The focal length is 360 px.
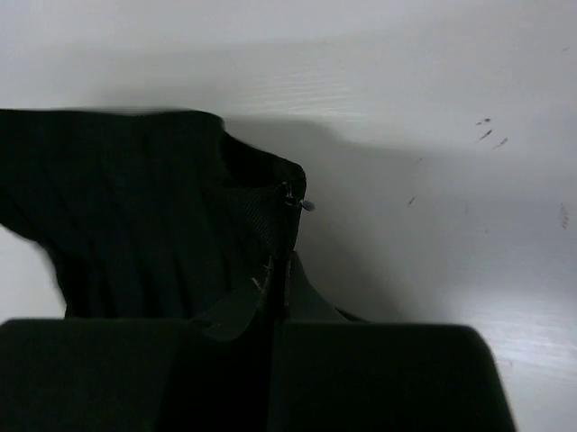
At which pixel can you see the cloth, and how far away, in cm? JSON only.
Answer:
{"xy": [135, 207], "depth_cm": 41.7}

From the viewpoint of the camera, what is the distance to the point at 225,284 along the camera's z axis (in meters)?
0.38

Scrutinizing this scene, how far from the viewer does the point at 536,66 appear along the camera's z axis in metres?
0.28

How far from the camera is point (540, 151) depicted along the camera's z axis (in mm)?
285

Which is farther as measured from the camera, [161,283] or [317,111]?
[161,283]

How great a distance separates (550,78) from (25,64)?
58.4 cm

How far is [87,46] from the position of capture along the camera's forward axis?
0.42 meters

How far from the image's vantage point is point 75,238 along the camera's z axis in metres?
0.45

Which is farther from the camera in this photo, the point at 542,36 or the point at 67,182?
the point at 67,182

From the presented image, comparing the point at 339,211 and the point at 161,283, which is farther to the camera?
the point at 161,283

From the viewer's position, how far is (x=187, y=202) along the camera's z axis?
389 millimetres

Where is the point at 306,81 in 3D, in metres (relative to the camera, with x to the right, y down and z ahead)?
(0.010, -0.127, 0.338)

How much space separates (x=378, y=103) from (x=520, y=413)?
0.31 m

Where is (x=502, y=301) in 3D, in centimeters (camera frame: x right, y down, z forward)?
(18.2, 7.8, 31.0)

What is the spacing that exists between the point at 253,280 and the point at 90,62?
43.5 cm

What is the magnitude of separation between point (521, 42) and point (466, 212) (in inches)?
5.61

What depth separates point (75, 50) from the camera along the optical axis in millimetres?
423

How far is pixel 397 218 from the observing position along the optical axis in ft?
1.08
